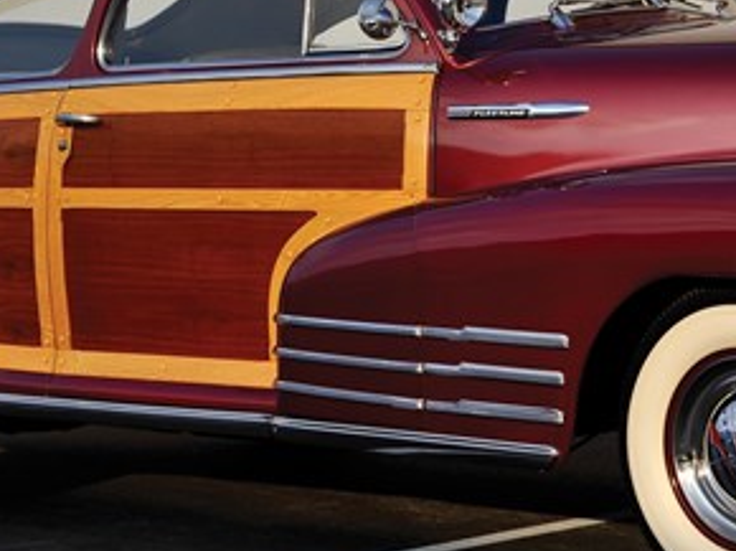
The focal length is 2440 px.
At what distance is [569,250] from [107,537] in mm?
1772

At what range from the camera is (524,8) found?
6.30 meters

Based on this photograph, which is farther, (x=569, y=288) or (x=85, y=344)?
(x=85, y=344)

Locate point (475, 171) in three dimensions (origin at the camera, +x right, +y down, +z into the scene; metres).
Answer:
(0.26, -0.25, 5.94)

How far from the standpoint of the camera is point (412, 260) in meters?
5.88

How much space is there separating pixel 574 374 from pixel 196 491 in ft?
7.07

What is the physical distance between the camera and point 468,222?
19.0ft

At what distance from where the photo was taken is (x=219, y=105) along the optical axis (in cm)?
644

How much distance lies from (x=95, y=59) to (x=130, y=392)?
94 cm

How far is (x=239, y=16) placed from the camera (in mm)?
6552

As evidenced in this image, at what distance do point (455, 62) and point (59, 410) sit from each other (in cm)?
156

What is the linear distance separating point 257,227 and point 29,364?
3.03ft

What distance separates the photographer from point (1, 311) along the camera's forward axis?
691 cm

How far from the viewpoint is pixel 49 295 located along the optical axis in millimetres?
6805

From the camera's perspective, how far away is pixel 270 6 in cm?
651

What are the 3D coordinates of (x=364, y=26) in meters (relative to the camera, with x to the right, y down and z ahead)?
(-0.01, -0.62, 6.08)

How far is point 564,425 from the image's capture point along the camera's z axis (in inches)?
221

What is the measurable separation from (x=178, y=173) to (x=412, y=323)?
3.11ft

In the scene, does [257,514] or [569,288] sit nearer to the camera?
[569,288]

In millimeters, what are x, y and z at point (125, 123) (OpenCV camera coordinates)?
(-655, -413, 6635)

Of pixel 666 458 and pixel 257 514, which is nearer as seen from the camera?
pixel 666 458
